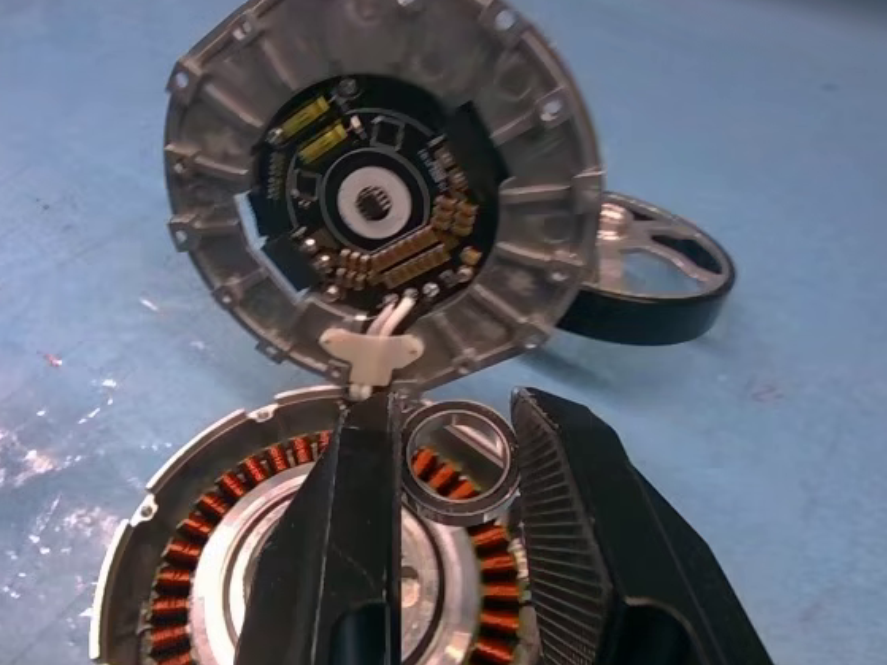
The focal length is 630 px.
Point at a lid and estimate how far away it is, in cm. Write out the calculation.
Position in the image: (383, 159)
Edge pixels: (167, 175), (602, 175)
Span in pixels = 602 - 167 = 435 px
Real span ~ 9.2 cm
Distance from the camera = focal length * real span / span in pixels = 630 * 9.2 / 435 = 13.3 cm
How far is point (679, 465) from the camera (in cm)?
18.0
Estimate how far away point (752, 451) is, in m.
0.18
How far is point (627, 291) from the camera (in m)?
0.17
